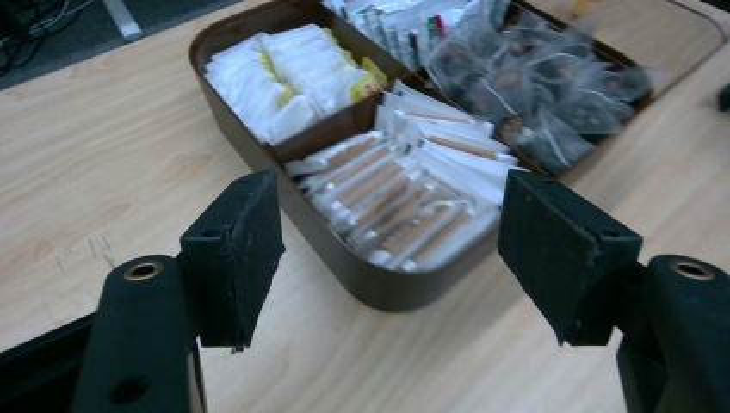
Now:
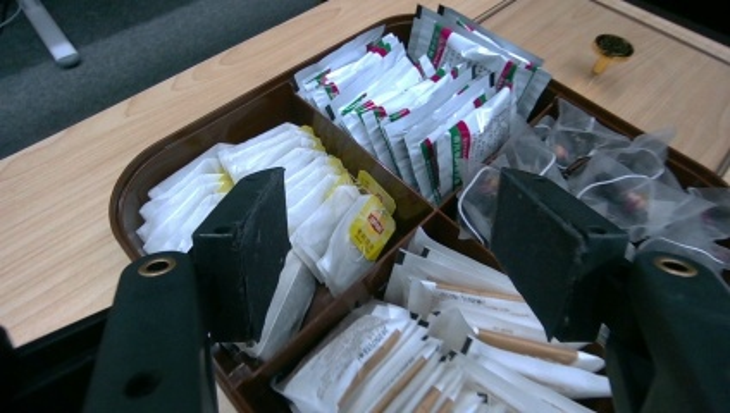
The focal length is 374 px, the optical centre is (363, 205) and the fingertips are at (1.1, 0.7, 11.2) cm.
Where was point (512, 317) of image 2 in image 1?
[457, 132]
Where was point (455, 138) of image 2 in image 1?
[431, 25]
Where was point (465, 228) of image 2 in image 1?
[430, 81]
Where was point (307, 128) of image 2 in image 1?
[327, 29]
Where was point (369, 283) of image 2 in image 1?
[356, 115]
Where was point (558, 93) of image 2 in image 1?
[521, 7]
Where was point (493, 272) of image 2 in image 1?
[447, 106]
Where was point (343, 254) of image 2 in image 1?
[344, 102]
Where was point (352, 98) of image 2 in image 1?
[361, 6]
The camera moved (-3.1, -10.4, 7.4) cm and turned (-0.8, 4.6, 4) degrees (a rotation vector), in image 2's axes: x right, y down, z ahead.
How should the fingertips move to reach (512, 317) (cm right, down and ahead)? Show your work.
In image 1: (457, 132)
Lens distortion: small
Corrected for the turn = (457, 132) rotated by (0.8, -4.6, -4) degrees = (420, 123)
Shift in y = 123 - 317 = -194 px
Pixels from centre = 123 - 205 = -82 px
Depth = (focal length * move down - pixels from centre * move ahead) / shift = (374 * (-10.4) - (-82) * 7.4) / (-194) = (-3889.6 - (-606.8)) / (-194) = -3282.8 / (-194) = 16.9 cm
Right of the camera = (x - centre x) * depth / focal length = (512 - 363) * 16.9 / 374 = 6.7 cm
Down from the camera = (y - centre y) * depth / focal length = (317 - 205) * 16.9 / 374 = 5.1 cm
Offset = (right, down, depth) - fingertips = (6.7, 5.1, 16.9) - (1.1, 0.7, 11.2) = (5.6, 4.4, 5.7) cm
Between the fingers? no
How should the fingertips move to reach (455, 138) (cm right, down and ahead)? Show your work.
In image 1: (431, 25)
Lens distortion: small
Corrected for the turn = (431, 25) rotated by (0.8, -4.6, -4) degrees = (388, 17)
Shift in y = 17 - 138 = -121 px
Pixels from centre = 17 - 205 = -188 px
Depth = (focal length * move down - pixels from centre * move ahead) / shift = (374 * (-10.4) - (-188) * 7.4) / (-121) = (-3889.6 - (-1391.2)) / (-121) = -2498.4 / (-121) = 20.6 cm
Right of the camera = (x - centre x) * depth / focal length = (455 - 363) * 20.6 / 374 = 5.1 cm
Down from the camera = (y - centre y) * depth / focal length = (138 - 205) * 20.6 / 374 = -3.7 cm
Offset = (right, down, depth) - fingertips = (5.1, -3.7, 20.6) - (1.1, 0.7, 11.2) = (4.0, -4.4, 9.4) cm
Between the fingers? no
